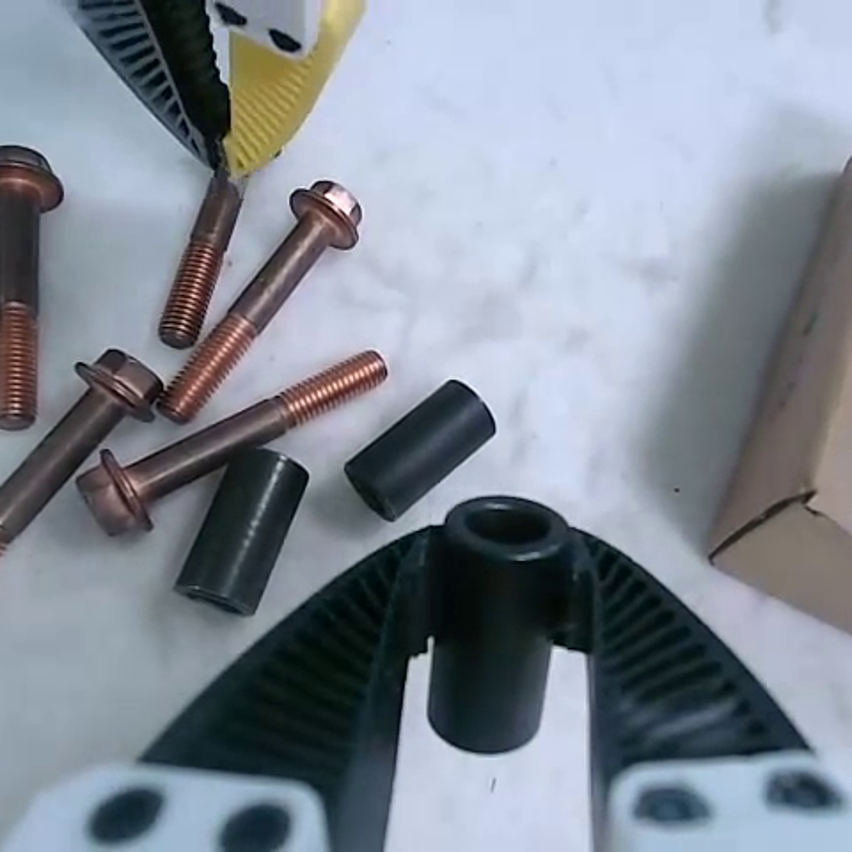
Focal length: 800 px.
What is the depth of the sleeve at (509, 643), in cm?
13.2
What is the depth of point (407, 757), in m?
0.175
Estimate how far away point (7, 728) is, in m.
0.165
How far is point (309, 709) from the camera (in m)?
0.090
